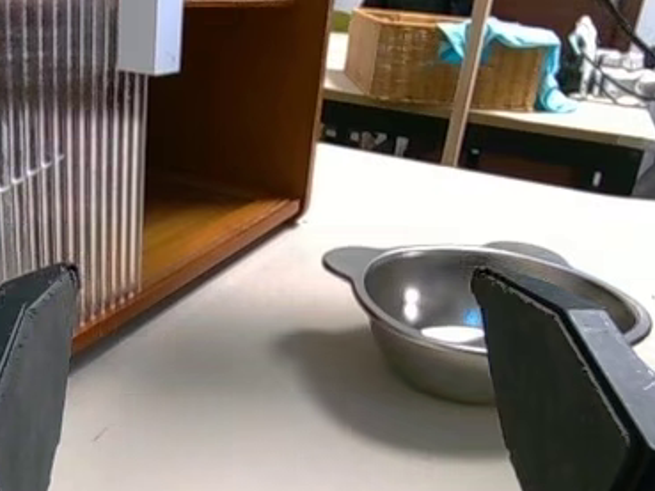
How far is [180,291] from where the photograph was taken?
1.354 ft

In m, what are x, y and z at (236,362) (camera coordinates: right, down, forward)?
(-0.045, 0.058, 0.342)

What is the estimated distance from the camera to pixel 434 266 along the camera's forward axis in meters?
0.398

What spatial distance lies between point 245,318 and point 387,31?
939mm

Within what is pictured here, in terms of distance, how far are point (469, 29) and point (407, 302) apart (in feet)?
2.787

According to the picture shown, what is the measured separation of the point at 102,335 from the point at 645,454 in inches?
12.23

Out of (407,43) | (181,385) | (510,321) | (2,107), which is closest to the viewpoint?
(510,321)

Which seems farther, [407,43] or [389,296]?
[407,43]

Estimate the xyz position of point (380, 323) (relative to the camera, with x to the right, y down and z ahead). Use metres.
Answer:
(0.024, 0.036, 0.332)

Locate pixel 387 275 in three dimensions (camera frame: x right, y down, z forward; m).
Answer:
(0.032, 0.016, 0.384)

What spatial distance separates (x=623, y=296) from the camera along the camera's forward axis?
374 millimetres

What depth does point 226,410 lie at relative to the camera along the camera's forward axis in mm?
305

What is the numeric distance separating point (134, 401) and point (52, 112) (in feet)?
0.422

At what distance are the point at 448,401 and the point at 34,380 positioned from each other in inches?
10.83

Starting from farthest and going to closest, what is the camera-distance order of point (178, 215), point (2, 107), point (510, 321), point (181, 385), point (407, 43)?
1. point (407, 43)
2. point (178, 215)
3. point (181, 385)
4. point (2, 107)
5. point (510, 321)

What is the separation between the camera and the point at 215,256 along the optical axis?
42.9 cm

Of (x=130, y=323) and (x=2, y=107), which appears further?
(x=130, y=323)

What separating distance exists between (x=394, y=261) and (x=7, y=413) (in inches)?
12.83

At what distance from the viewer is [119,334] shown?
352 millimetres

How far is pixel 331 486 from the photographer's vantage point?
0.268 meters

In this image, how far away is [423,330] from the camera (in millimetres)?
385

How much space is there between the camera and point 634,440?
7.5 cm

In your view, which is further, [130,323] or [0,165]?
[130,323]
